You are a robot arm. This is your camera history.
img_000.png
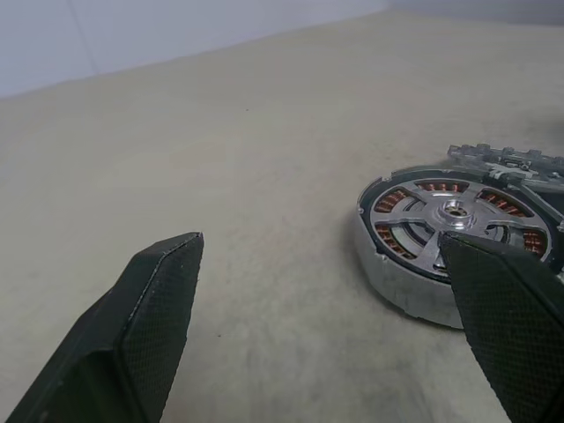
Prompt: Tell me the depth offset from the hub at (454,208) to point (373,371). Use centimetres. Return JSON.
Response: {"value_cm": -3.2}

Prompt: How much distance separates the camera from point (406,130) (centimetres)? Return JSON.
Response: {"value_cm": 28.0}

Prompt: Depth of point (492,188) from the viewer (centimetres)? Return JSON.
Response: {"value_cm": 17.1}

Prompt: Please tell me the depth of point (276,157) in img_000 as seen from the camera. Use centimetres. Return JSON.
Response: {"value_cm": 26.2}

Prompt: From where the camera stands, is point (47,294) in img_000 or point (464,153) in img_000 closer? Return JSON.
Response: {"value": "point (47,294) in img_000"}

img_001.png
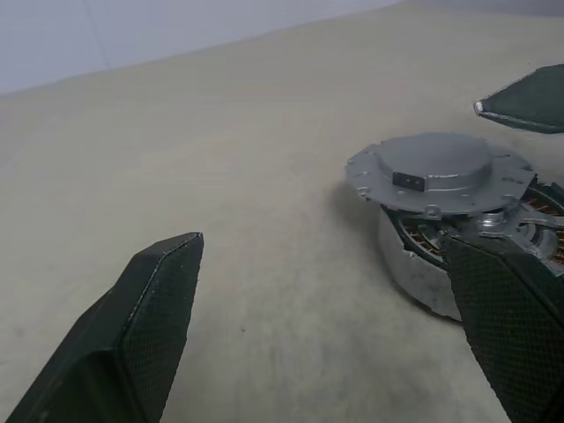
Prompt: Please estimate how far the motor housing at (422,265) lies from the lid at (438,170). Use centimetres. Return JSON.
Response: {"value_cm": 4.8}

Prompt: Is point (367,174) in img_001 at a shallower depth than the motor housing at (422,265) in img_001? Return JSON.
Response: {"value": false}

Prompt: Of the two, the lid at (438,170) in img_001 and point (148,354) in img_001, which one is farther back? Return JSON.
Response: {"value": "lid at (438,170) in img_001"}

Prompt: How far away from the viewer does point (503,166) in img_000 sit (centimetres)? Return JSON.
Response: {"value_cm": 19.4}

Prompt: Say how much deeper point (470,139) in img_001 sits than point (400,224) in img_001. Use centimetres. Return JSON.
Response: {"value_cm": 2.4}

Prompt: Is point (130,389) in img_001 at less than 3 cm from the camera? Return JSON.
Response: {"value": false}

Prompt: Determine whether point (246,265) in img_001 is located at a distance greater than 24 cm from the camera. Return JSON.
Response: {"value": false}

